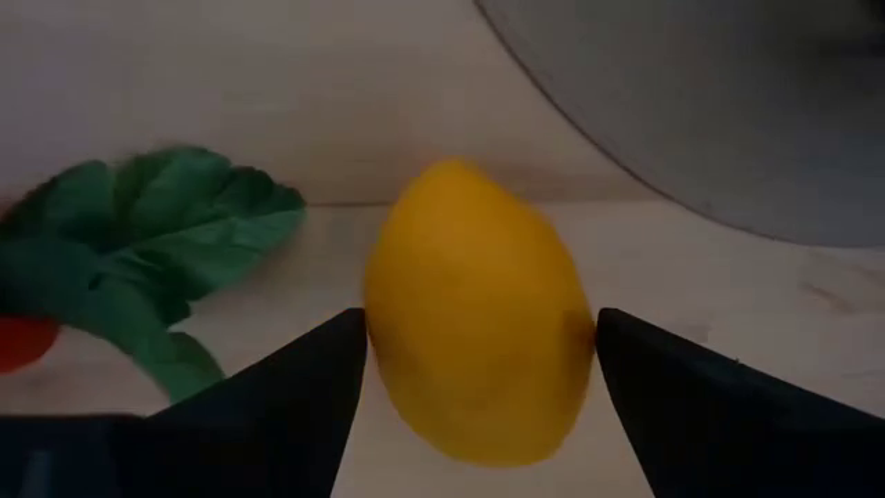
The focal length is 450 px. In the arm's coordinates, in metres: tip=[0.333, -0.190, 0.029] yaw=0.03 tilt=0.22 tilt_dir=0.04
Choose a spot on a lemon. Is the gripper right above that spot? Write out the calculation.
Lemon: pixel (476, 328)
Going straight down, the gripper lands at: (486, 331)
Offset right in the picture: about -0.005 m
Offset up in the picture: about 0.006 m
Picture right, in the arm's axes = (cos(yaw), sin(yaw)) = (cos(0.03), sin(0.03)) = (1.000, 0.030)
Picture up, in the arm's axes = (-sin(yaw), cos(yaw)) = (-0.030, 1.000)
Move = offset right * picture right + offset up * picture up = -0.005 * (1.000, 0.030) + 0.006 * (-0.030, 1.000) = (-0.005, 0.006) m
New position = tip + move = (0.333, -0.190) + (-0.005, 0.006) = (0.328, -0.184) m
Length of the move = sqrt((-0.005)^2 + 0.006^2) = 0.008 m
Lined up (within 0.02 m)? 0.008 < 0.02, so yes
